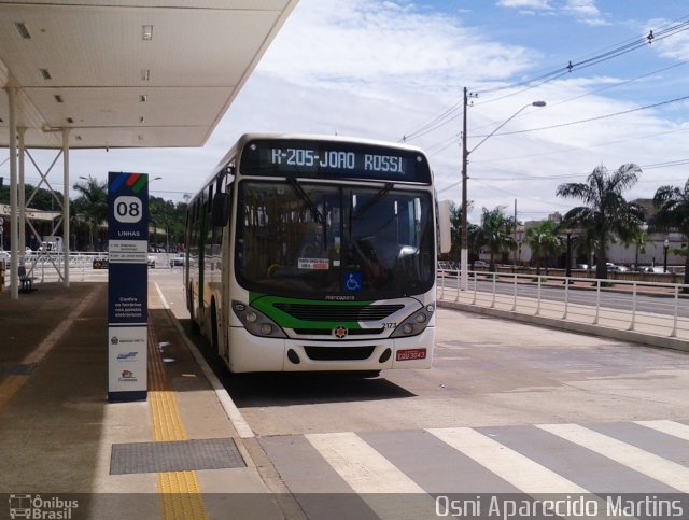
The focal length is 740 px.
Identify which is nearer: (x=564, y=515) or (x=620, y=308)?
(x=564, y=515)

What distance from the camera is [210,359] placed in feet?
43.0

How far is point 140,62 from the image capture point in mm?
17516

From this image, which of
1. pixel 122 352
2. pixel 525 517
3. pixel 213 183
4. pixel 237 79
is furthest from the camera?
pixel 237 79

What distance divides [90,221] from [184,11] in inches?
2591

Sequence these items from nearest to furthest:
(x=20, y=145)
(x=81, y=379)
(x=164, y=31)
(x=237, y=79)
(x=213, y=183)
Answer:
(x=81, y=379), (x=213, y=183), (x=164, y=31), (x=237, y=79), (x=20, y=145)

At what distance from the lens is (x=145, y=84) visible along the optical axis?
776 inches

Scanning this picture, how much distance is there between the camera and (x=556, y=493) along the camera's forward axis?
19.1 ft

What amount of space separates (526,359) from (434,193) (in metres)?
4.96

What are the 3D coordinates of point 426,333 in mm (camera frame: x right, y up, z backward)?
(1096, -974, -9891)

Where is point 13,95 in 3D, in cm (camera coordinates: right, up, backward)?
(-907, 451, -2036)

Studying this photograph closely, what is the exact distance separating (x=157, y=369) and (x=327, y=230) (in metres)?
3.52

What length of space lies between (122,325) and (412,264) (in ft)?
12.4

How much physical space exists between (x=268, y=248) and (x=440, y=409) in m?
2.94

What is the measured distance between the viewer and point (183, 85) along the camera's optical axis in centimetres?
1978

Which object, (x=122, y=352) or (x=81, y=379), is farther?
(x=81, y=379)

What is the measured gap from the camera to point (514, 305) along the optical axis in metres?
22.2

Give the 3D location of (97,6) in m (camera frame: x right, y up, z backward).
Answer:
(-4.50, 4.61, -13.55)

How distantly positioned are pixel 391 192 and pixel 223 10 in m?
5.91

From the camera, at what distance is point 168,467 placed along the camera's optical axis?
618cm

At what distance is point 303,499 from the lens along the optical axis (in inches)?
224

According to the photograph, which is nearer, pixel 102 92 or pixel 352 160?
pixel 352 160

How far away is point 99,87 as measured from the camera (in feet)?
66.6
